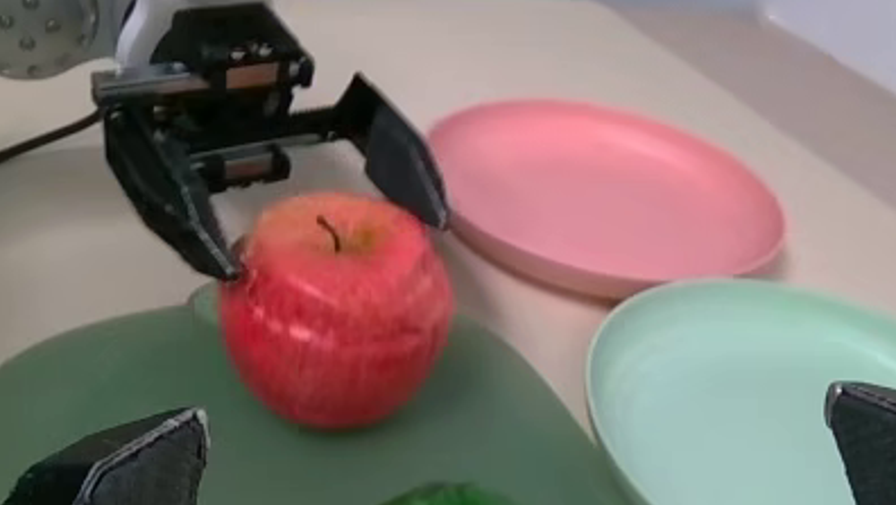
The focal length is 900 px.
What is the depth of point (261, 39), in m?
0.31
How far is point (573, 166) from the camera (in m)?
0.53
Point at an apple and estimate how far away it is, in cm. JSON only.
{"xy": [336, 320], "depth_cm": 27.6}
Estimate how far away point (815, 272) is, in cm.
48.7
